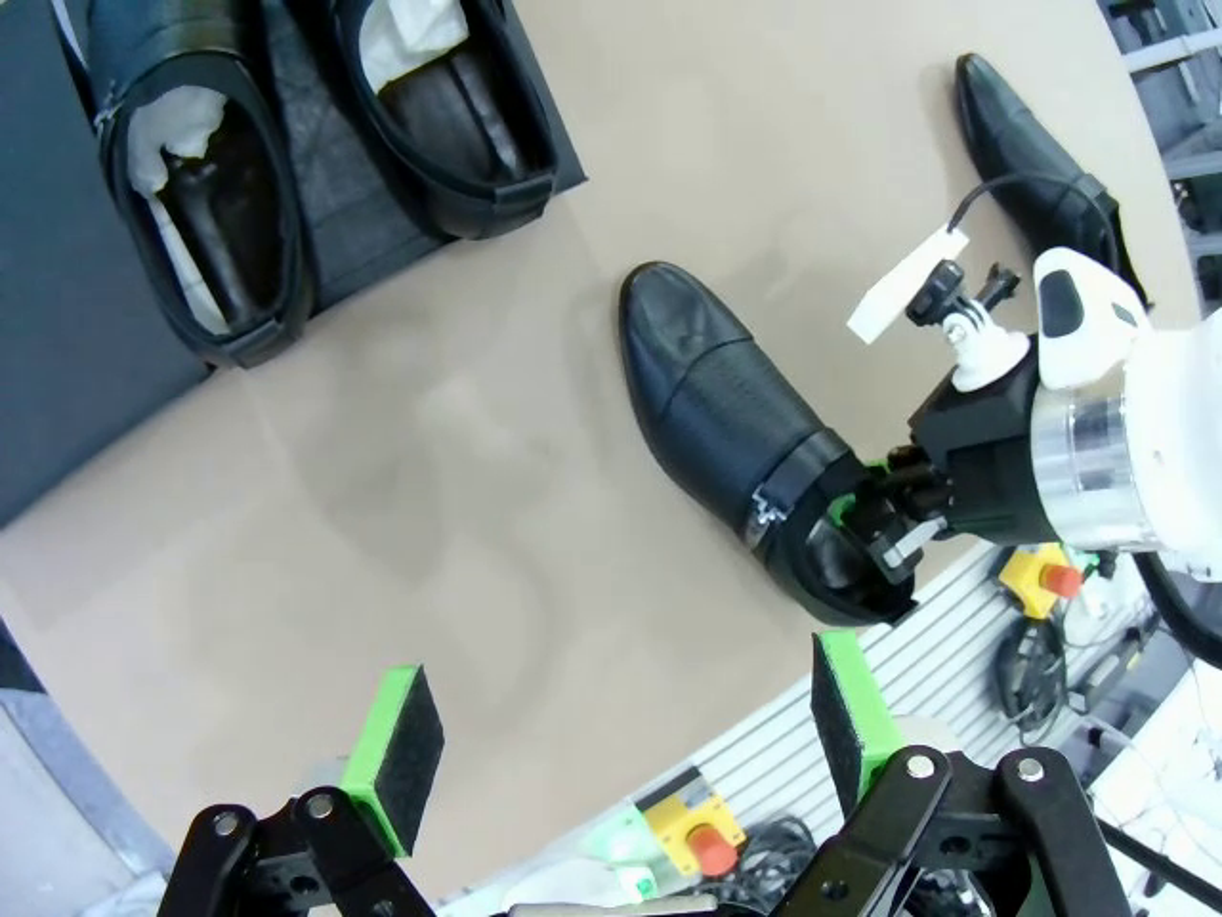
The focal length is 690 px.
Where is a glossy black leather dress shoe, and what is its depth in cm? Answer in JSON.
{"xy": [736, 438], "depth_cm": 40.0}
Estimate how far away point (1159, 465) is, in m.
0.197
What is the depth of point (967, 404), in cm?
27.3
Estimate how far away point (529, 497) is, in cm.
42.9
